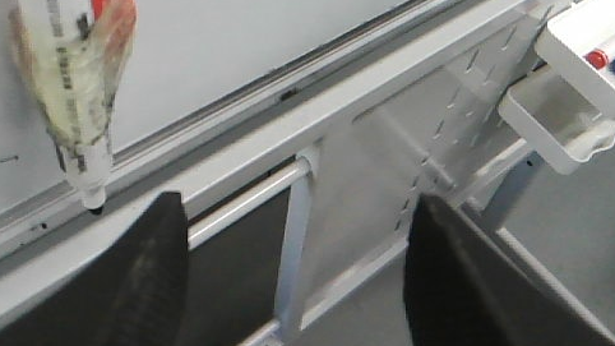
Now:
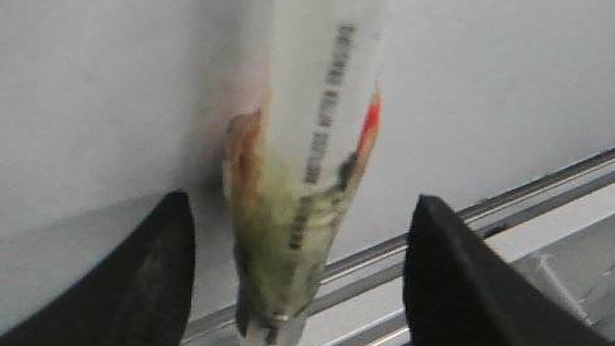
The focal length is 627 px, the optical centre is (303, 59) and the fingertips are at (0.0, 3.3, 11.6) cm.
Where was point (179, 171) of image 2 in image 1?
out of view
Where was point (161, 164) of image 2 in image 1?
out of view
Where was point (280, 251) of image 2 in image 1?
[59, 92]
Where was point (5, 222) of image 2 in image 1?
out of view
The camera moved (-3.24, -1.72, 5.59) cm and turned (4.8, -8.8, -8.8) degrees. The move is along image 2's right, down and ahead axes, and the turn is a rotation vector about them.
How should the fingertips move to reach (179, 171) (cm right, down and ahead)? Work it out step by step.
In image 1: out of view, so can't triangulate
Depth ≈ 11.8 cm
Right of the camera = (x − centre x) × depth ÷ focal length = (179 − 303) × 11.8 ÷ 627 = -2.3 cm
Down from the camera = (y − centre y) × depth ÷ focal length = (171 − 59) × 11.8 ÷ 627 = 2.1 cm
Offset = (right, down, depth) − fingertips = (-2.3, 2.1, 11.8) − (0.0, 3.3, 11.6) = (-2.3, -1.2, 0.2) cm
If I closed now, would that point be between the fingertips? maybe
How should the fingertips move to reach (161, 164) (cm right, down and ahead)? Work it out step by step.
In image 1: out of view, so can't triangulate
Depth ≈ 11.5 cm
Right of the camera = (x − centre x) × depth ÷ focal length = (161 − 303) × 11.5 ÷ 627 = -2.6 cm
Down from the camera = (y − centre y) × depth ÷ focal length = (164 − 59) × 11.5 ÷ 627 = 1.9 cm
Offset = (right, down, depth) − fingertips = (-2.6, 1.9, 11.5) − (0.0, 3.3, 11.6) = (-2.6, -1.4, -0.1) cm
If I closed now, would that point be between the fingertips? maybe
